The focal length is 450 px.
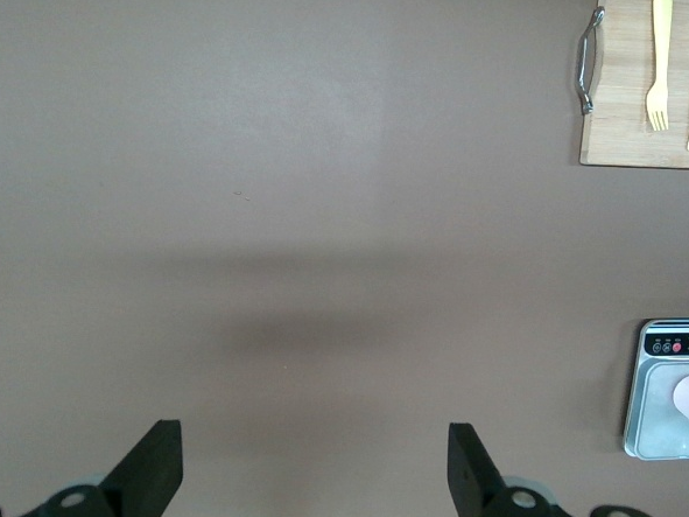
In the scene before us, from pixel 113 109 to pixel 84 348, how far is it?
0.284 meters

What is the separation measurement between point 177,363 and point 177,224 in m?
0.173

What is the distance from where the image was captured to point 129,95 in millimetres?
495

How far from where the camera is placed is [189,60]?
0.494m

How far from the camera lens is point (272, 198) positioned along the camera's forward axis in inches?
20.92

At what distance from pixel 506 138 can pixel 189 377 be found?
488 millimetres

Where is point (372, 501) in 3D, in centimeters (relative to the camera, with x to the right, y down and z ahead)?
(3.9, 33.7, 62.1)

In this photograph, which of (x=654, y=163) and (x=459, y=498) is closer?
(x=459, y=498)

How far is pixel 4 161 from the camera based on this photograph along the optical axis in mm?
494

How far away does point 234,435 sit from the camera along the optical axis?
0.583m

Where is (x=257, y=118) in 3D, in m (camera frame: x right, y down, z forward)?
(-0.099, -0.159, 0.513)

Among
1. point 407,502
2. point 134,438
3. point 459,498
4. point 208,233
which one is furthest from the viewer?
point 407,502

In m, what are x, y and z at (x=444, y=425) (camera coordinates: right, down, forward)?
(0.136, 0.226, 0.610)

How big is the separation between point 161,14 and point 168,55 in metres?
0.041

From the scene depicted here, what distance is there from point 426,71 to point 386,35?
0.198 feet

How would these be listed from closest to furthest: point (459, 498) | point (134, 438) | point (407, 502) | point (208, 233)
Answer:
point (459, 498), point (208, 233), point (134, 438), point (407, 502)

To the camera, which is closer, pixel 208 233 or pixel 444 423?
pixel 208 233

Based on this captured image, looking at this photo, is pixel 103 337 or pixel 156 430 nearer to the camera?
pixel 156 430

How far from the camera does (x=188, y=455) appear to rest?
0.581 meters

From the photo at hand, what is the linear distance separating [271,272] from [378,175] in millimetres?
173

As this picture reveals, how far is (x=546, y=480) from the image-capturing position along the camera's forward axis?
0.643m

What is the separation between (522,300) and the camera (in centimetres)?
58.7

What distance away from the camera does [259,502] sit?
605 millimetres
